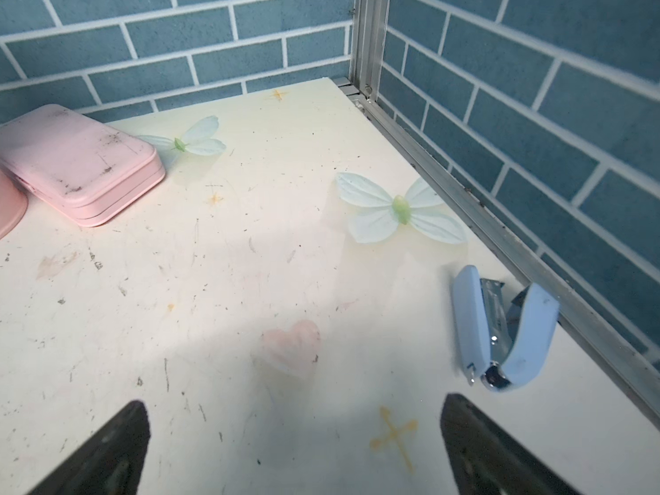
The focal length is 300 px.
The side of the gripper that the pink box located at 84,166 is on is the left.
Measured along the approach axis, the fingertips are short of the pink box located at 84,166 by 200 millimetres.
